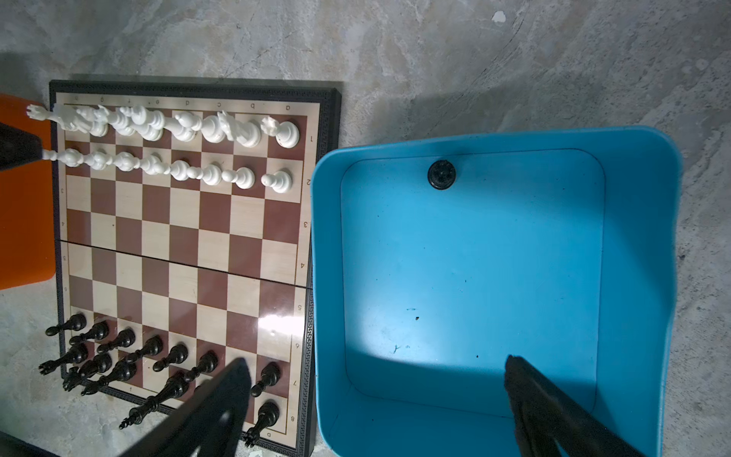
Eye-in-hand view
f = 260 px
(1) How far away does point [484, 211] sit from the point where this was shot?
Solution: ~0.186 metres
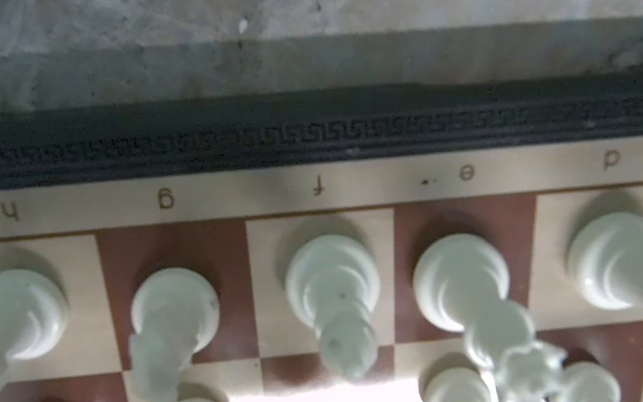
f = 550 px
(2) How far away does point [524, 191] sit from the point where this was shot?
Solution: ~0.119 metres
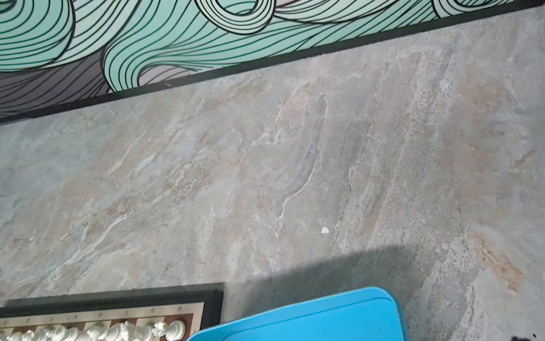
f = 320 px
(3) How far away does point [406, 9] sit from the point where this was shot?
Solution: ~0.436 metres
